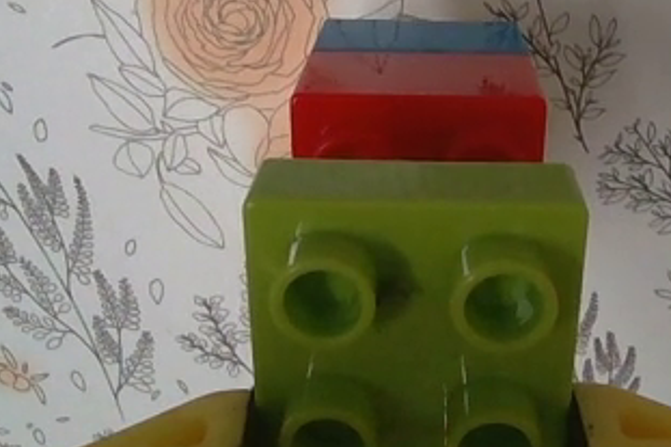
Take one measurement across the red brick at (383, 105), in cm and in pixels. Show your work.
True size ≈ 3.1 cm
Edge pixels: (292, 104), (546, 109)
Apparent size = √((546 - 292)² + (109 - 104)²) = 254 px
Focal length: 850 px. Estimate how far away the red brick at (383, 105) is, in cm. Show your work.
Distance = focal length × true size / apparent size = 850 × 3.1 / 254 = 10.4 cm
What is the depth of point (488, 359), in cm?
8.2
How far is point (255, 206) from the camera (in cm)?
7.9
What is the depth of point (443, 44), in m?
0.123
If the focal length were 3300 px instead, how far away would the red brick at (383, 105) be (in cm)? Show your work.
Distance = focal length × true size / apparent size = 3300 × 3.1 / 254 = 40.3 cm
